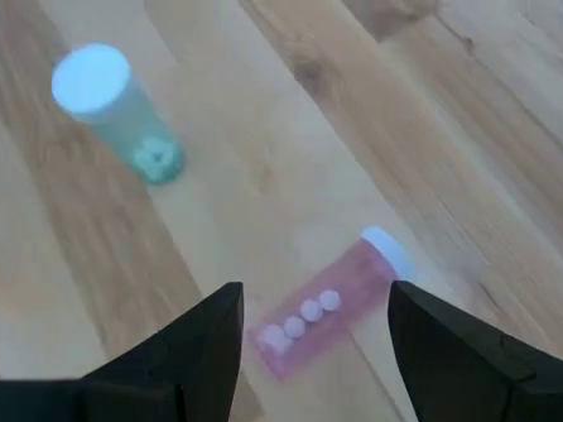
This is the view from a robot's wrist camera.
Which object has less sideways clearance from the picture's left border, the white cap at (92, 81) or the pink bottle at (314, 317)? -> the white cap
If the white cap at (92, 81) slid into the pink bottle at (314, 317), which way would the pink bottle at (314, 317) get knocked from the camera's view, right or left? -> right
